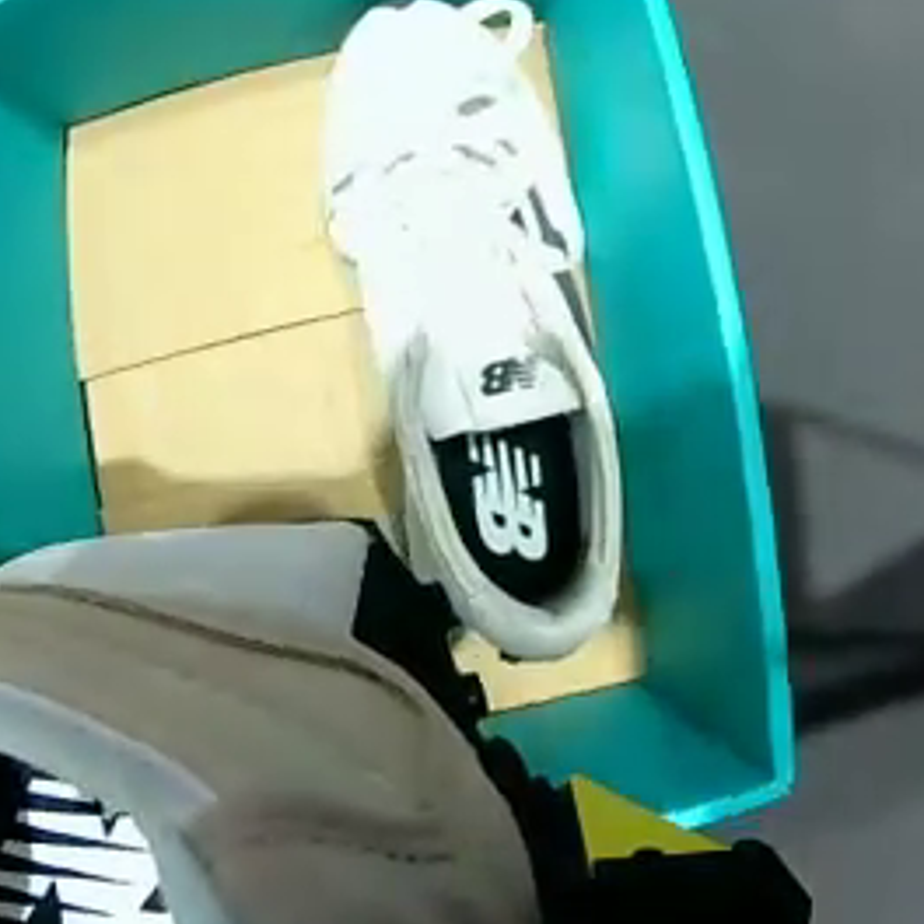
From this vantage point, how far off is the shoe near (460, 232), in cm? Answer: Its depth is about 25.5 cm.
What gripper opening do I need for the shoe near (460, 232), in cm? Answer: I'd put it at 7.5 cm.
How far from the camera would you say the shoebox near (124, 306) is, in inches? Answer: Maybe 12.7 in.
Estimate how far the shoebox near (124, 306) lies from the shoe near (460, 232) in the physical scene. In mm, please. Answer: It comes to 192 mm.
